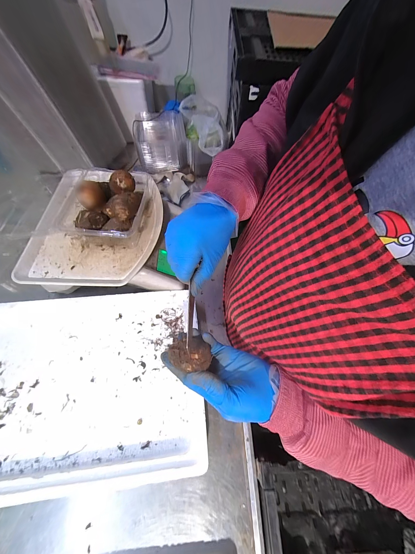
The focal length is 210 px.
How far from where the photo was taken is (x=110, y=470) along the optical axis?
11.96 inches

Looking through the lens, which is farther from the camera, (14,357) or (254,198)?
(14,357)

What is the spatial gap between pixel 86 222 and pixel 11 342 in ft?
0.923

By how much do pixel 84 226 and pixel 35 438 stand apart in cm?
35.8

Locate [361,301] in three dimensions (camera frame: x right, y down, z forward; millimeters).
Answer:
(102, 16, 137)

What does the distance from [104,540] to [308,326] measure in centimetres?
42.8

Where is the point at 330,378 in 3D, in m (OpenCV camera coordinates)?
(0.098, 0.081, 0.165)

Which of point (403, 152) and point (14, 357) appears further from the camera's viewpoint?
point (14, 357)

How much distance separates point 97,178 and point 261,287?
0.483m

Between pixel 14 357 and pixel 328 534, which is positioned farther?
pixel 328 534

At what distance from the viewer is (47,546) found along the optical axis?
295mm

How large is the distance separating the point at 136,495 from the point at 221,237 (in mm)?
418

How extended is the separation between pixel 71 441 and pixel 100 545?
5.54 inches

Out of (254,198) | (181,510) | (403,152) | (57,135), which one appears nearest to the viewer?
(403,152)

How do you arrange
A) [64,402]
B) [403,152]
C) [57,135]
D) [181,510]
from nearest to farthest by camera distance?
[403,152]
[181,510]
[64,402]
[57,135]

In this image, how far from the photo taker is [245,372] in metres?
0.251

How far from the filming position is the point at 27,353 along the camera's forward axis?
0.395 m

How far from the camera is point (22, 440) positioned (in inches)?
13.20

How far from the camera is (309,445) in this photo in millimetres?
210

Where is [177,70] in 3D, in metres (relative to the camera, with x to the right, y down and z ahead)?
(-0.123, -0.863, 0.866)

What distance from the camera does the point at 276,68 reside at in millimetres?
466

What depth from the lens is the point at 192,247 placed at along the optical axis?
0.236m

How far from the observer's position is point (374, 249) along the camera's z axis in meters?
0.133
